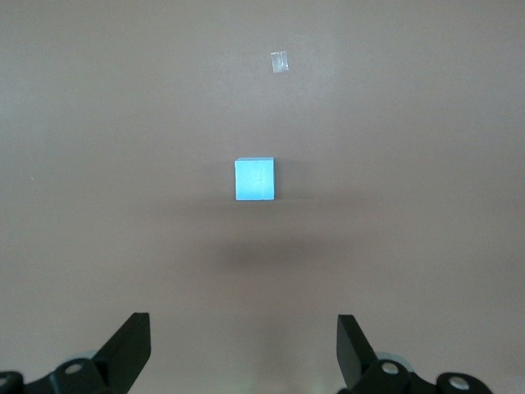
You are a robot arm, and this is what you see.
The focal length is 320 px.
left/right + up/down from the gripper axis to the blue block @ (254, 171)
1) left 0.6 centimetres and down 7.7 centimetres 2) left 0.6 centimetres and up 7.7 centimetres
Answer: 2)
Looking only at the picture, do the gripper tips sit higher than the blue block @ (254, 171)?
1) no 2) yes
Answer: 1)
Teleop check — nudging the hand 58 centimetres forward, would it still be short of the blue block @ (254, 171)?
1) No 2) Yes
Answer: 1)
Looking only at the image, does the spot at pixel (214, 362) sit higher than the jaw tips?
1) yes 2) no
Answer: 2)
